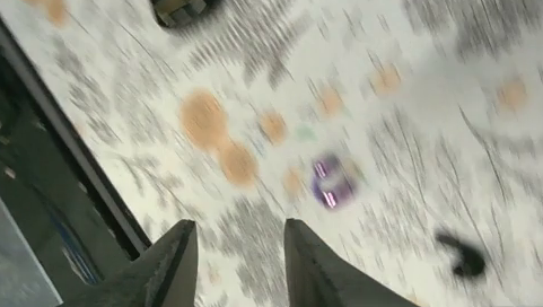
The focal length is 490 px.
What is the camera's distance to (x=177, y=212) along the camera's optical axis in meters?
0.371

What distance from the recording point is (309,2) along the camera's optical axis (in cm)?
28.6

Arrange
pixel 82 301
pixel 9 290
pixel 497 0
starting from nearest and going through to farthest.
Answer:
pixel 82 301 < pixel 497 0 < pixel 9 290

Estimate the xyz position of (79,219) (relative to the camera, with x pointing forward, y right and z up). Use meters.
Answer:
(0.436, -0.176, -0.061)

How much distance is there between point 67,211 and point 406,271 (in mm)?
314

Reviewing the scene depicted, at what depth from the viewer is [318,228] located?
1.015ft

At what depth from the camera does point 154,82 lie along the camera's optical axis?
0.359 meters

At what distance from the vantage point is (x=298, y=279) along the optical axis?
0.358ft

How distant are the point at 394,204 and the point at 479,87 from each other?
7.7cm

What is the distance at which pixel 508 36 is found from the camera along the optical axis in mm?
238

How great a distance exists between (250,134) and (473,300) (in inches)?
6.46

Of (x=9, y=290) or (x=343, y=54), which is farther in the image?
(x=9, y=290)

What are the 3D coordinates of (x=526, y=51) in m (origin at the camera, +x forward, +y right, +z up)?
(0.235, 0.118, 0.047)

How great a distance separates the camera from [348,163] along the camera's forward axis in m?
0.291

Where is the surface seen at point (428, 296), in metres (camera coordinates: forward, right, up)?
(0.280, 0.089, -0.082)

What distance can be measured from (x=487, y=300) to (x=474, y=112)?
0.101 m

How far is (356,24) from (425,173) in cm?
9.0

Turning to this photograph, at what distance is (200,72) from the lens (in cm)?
33.6

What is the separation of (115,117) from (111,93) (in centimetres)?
2.0

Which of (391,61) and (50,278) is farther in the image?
(50,278)

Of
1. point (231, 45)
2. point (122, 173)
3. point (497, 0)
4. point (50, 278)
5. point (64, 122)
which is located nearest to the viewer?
point (497, 0)

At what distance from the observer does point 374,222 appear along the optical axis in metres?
0.289
